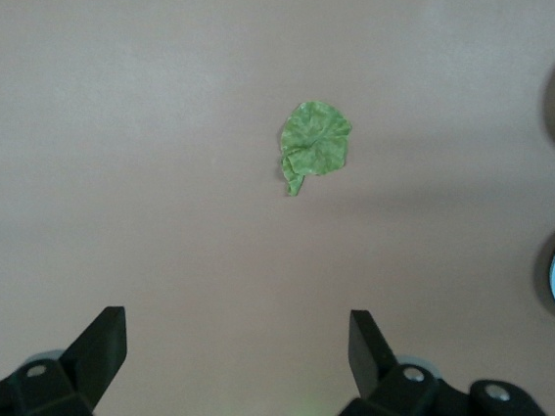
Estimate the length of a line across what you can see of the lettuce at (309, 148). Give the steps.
Real size: about 10.4 cm
Opposite edges: (280, 148), (347, 148)
Size in pixels = 347 - 280 = 67 px
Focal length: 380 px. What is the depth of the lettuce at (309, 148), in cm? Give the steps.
Depth = focal length * real size / size in pixels = 380 * 10.4 / 67 = 59.0 cm
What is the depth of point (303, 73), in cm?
57.2
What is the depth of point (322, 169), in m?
0.593
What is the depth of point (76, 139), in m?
0.599
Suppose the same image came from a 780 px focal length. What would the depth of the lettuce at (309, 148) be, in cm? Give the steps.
Depth = focal length * real size / size in pixels = 780 * 10.4 / 67 = 121.1 cm
